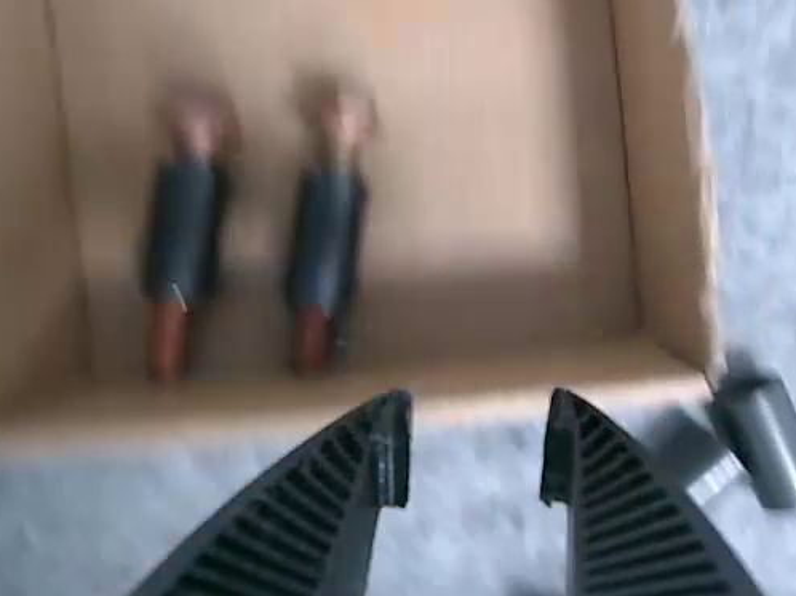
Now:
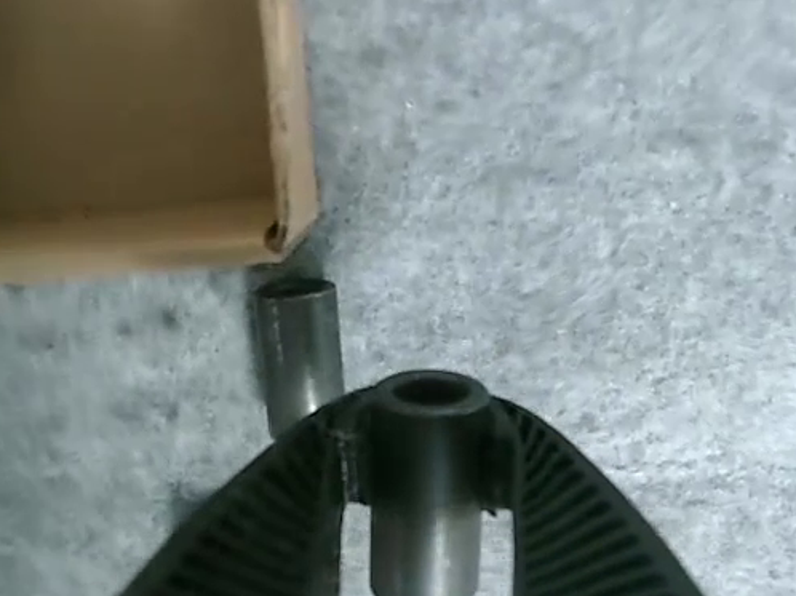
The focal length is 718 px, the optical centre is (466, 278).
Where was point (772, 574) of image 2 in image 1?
out of view
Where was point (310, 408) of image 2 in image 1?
hidden
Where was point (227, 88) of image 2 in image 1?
[576, 253]
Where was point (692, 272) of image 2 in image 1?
out of view
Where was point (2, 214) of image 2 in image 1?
[398, 360]
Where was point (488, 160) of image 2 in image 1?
[785, 300]
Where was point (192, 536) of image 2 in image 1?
on the gripper
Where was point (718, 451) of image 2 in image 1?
out of view
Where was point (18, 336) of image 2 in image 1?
hidden
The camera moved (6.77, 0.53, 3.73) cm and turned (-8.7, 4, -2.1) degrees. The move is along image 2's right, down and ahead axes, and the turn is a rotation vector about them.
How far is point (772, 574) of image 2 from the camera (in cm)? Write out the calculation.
Same point in image 1: out of view, so can't triangulate
Depth by eye ≈ 18.8 cm
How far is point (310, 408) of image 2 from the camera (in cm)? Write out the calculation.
Same point in image 1: hidden, so can't triangulate
Depth by eye ≈ 15.7 cm
